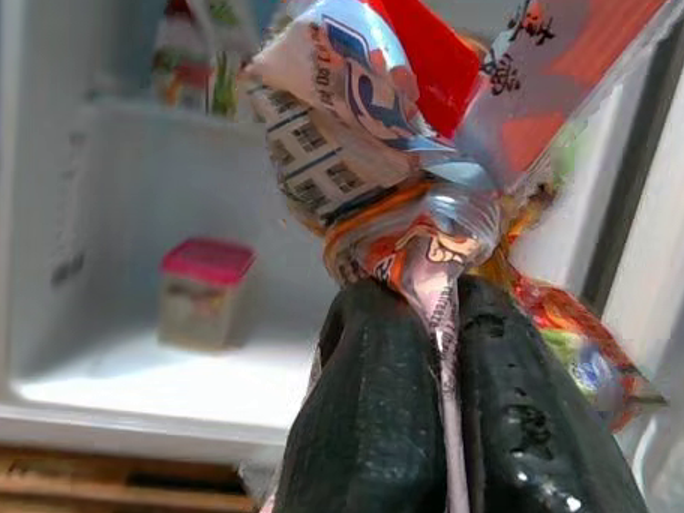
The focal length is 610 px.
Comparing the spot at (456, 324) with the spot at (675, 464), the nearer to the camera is the spot at (456, 324).
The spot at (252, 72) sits 97 mm from the camera.
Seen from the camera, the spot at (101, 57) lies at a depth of 399 mm.
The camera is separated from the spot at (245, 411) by 413 mm.
